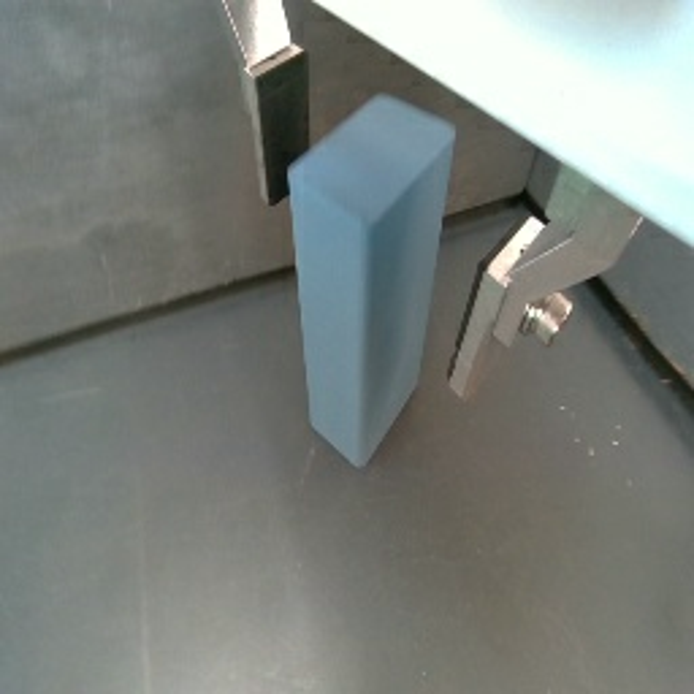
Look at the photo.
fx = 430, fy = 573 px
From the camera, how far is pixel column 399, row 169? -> About 12.6cm.
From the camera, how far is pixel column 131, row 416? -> About 20.5cm.
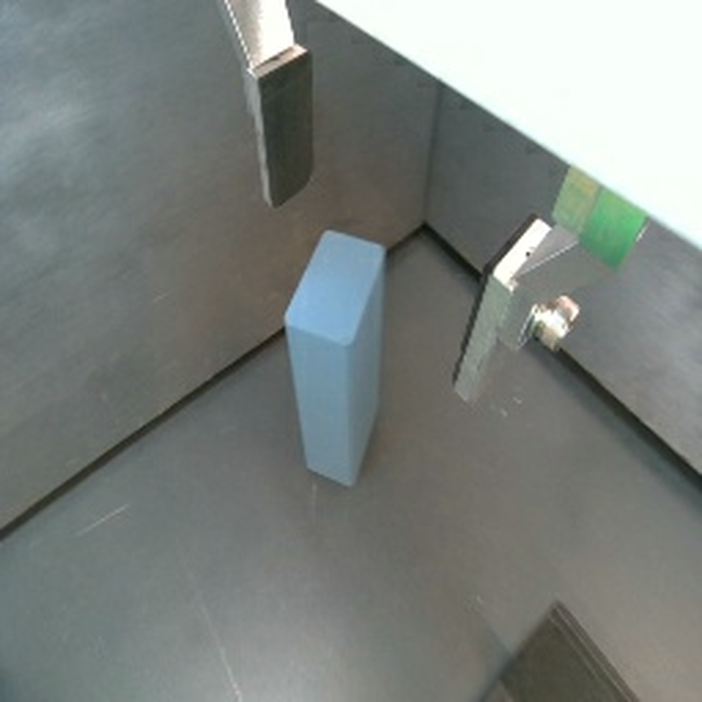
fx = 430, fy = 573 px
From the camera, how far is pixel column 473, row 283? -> About 33.3cm.
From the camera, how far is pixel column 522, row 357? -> About 29.7cm.
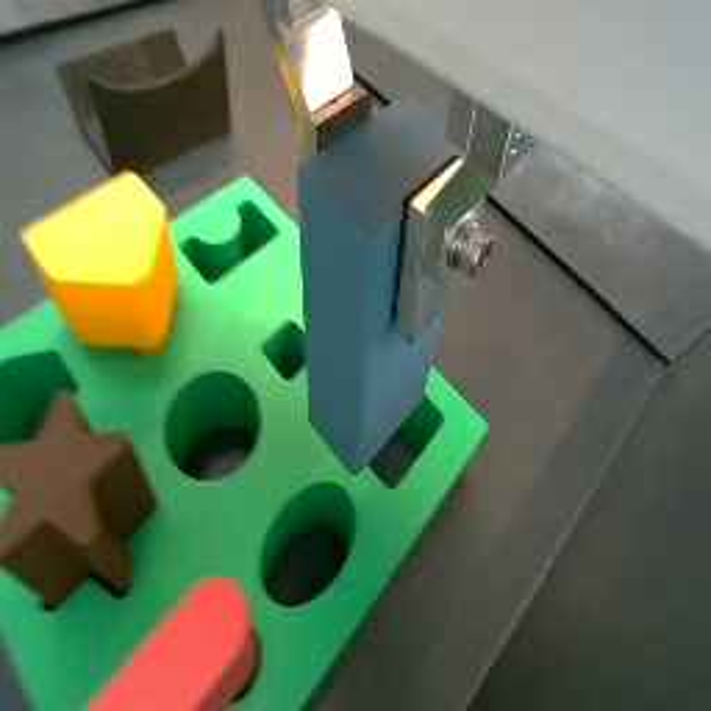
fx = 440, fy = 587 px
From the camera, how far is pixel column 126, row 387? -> About 24.4cm.
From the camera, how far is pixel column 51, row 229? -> About 22.3cm.
